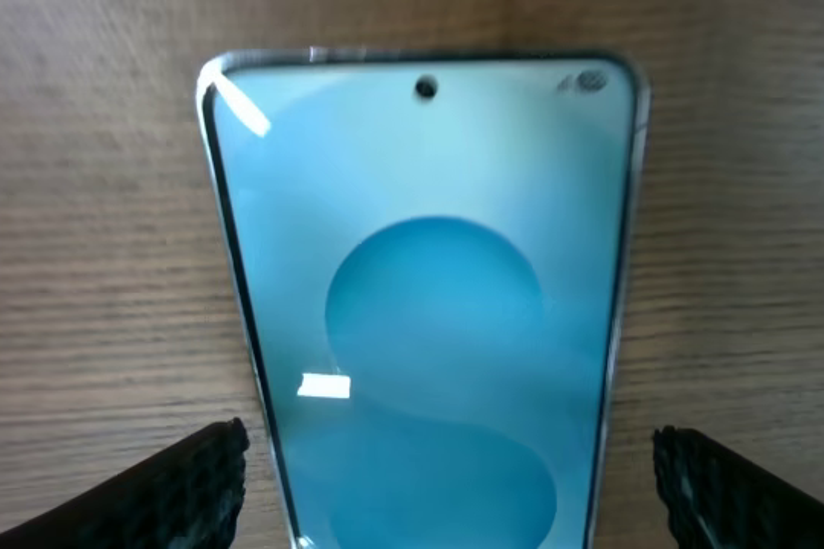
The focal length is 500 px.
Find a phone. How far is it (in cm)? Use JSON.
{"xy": [423, 174], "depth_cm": 8.3}
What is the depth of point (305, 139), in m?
0.080
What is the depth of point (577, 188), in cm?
8.7
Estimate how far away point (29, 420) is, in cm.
10.1
